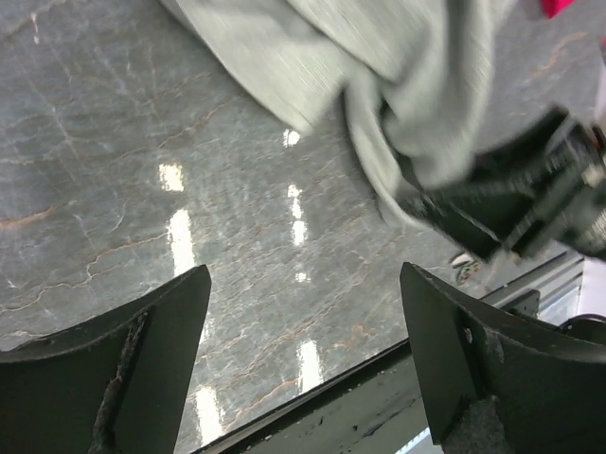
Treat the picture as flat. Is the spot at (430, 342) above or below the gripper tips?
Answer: Below
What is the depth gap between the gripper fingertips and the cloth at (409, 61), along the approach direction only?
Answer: 183 mm
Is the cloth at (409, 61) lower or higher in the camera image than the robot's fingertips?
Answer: Higher
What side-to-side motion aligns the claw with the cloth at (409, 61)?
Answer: Right by 75 mm
